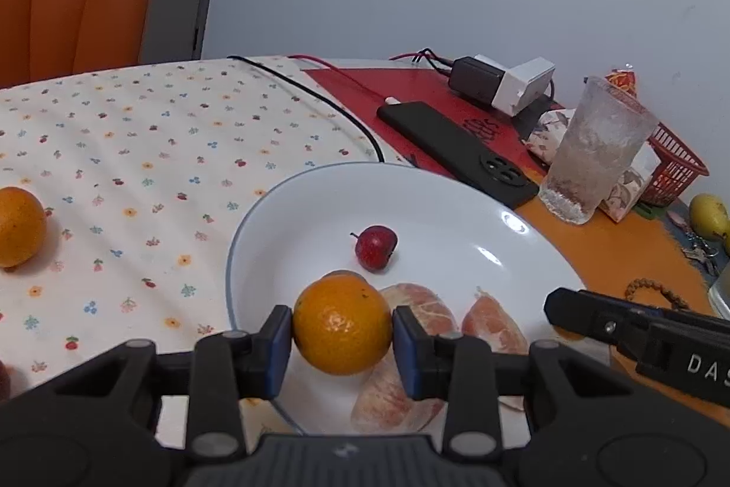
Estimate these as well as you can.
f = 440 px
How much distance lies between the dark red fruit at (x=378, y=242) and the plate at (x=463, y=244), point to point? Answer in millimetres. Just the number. 70
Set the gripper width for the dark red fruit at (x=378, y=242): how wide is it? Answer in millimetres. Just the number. 25
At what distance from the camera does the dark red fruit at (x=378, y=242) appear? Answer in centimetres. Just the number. 24.5
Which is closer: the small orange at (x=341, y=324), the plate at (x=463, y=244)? small orange
